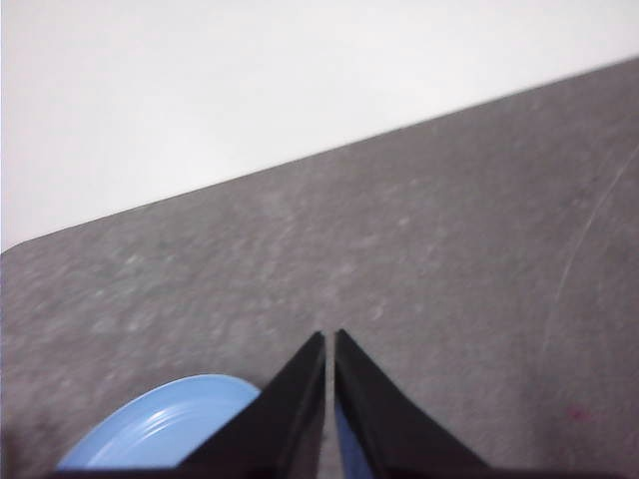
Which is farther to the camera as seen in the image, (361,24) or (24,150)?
(24,150)

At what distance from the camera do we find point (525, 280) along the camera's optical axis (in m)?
0.360

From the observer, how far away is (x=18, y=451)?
1.336 ft

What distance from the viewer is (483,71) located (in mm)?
645

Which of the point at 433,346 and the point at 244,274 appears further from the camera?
the point at 244,274

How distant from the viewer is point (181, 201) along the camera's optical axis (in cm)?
80.1

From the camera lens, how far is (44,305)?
25.26 inches

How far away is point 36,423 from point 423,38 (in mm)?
645

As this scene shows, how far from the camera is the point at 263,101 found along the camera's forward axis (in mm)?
701

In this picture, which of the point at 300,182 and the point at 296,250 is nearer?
the point at 296,250

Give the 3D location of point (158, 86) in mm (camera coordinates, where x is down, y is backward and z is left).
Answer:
(-236, -703, 263)

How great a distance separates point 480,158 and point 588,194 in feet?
0.491

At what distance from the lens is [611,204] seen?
1.307 feet

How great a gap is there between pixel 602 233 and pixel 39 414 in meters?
0.543

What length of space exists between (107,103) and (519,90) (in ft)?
2.087

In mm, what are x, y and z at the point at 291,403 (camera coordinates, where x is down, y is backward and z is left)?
(31, -84, 7)

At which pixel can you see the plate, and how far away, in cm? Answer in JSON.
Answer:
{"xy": [165, 424], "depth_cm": 35.8}

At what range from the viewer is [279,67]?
0.668 m
